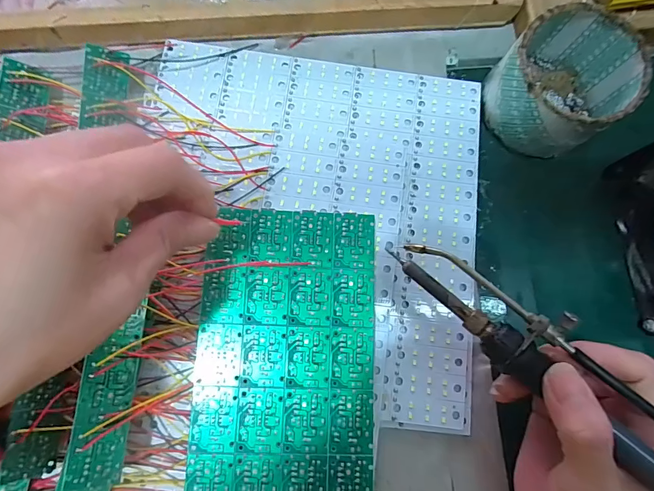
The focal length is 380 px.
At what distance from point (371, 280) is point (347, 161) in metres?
0.085

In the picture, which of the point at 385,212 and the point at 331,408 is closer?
the point at 331,408

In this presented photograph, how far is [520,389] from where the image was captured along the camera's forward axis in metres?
0.197

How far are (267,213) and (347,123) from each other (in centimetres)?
8.9

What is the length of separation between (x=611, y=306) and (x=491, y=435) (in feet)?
0.396

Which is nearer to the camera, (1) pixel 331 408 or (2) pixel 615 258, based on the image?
(1) pixel 331 408

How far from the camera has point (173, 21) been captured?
260 millimetres

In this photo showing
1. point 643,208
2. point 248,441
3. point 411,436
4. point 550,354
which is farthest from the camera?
point 643,208

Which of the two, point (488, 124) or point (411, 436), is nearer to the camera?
point (411, 436)

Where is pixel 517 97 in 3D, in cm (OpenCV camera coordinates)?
(11.8, -9.2, 24.0)

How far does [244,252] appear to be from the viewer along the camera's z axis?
0.227 m

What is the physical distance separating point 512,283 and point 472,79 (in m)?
0.150

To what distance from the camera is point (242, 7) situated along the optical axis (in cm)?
26.2

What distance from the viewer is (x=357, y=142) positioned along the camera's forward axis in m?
0.262

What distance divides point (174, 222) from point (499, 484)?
24.6cm

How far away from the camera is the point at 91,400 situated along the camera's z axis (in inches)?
7.40

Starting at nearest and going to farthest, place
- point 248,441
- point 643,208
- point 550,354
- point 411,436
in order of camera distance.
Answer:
1. point 550,354
2. point 248,441
3. point 411,436
4. point 643,208

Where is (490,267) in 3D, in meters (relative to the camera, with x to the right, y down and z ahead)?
(0.109, 0.015, 0.254)

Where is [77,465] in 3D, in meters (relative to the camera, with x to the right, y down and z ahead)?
(-0.124, 0.109, 0.179)

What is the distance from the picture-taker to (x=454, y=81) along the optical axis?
276 millimetres

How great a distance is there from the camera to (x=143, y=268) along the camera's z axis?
14.2 centimetres

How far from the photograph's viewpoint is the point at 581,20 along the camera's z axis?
0.249m
